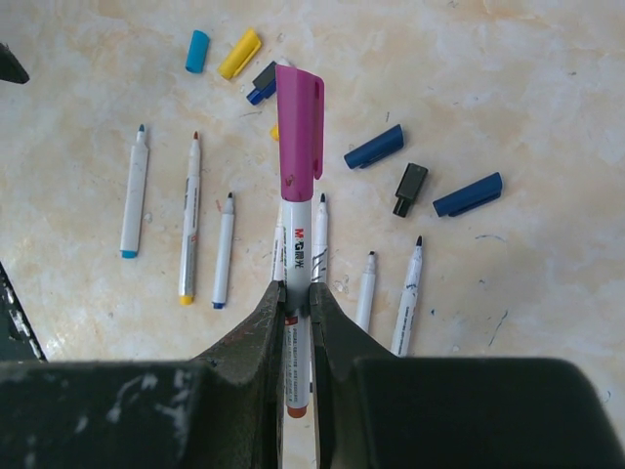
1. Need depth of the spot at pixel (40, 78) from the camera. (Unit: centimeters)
Close to 37 cm.
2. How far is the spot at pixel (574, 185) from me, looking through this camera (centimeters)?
22 cm, roughly.
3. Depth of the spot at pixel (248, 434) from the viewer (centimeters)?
Somewhere near 6 cm.
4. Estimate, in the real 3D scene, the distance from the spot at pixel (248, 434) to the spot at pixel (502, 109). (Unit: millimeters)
approx 248 mm
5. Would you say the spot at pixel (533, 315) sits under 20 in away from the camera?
Yes.
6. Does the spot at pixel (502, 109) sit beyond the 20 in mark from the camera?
No.
